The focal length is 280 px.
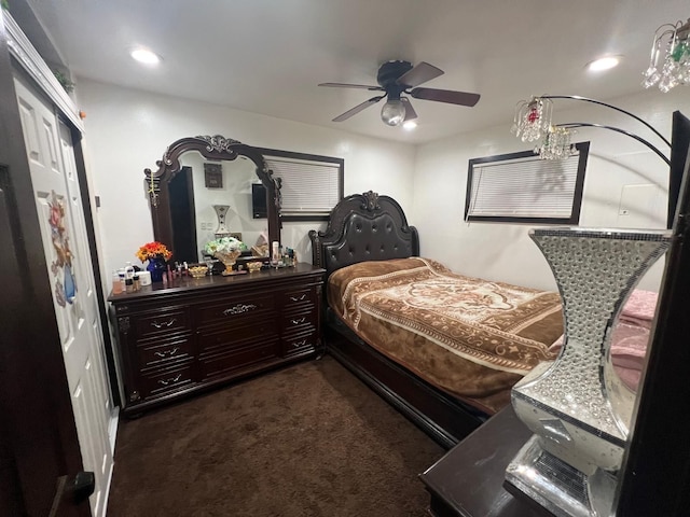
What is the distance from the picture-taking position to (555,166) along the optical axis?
8.54 feet

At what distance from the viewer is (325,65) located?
5.76 ft

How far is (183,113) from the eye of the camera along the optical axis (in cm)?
233

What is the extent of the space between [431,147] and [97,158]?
3.39m

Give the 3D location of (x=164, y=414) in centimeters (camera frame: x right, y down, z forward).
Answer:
(-130, 112, 203)

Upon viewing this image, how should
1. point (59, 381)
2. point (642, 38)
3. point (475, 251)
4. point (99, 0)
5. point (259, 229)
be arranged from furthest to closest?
point (475, 251) > point (259, 229) > point (642, 38) > point (99, 0) > point (59, 381)

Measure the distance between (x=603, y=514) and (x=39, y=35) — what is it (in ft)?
9.19

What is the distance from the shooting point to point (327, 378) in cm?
248

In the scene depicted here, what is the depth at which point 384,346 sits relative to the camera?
7.06 feet

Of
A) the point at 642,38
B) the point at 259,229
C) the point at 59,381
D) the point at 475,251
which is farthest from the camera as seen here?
the point at 475,251

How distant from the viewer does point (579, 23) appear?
1.34 meters

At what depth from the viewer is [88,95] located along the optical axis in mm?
1967

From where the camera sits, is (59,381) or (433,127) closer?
(59,381)

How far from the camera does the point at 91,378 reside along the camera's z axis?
1443 millimetres

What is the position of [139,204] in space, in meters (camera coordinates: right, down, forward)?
(-1.63, -0.43, 2.23)

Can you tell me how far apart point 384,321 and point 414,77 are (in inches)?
63.5

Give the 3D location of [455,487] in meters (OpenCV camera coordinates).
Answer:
(0.27, 0.56, 0.69)

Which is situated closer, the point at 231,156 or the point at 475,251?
the point at 231,156

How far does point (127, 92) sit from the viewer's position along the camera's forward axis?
82.4 inches

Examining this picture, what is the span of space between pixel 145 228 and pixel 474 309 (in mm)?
2668

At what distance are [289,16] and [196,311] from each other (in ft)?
6.31

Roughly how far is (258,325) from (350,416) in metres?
1.04

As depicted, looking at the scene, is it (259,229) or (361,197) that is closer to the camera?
(259,229)
